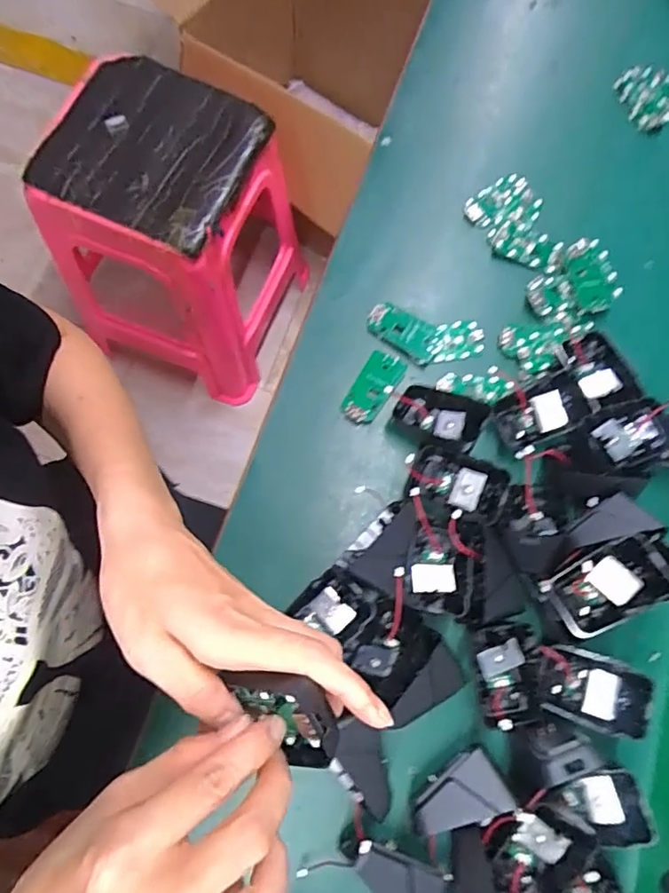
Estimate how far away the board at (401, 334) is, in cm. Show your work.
Edge pixels: (366, 321), (431, 353)
Actual size ≈ 6.0 cm
Size in pixels = √((431 − 366)² + (353 − 321)²) = 72 px
Focal length ≈ 550 px
Distance from the camera = focal length × actual size / size in pixels = 550 × 6.0 / 72 = 45.8 cm
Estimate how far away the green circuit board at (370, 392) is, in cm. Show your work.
Edge pixels: (394, 355), (351, 422)
Actual size ≈ 6.4 cm
Size in pixels = √((394 − 351)² + (422 − 355)²) = 80 px
Distance from the camera = focal length × actual size / size in pixels = 550 × 6.4 / 80 = 44.0 cm
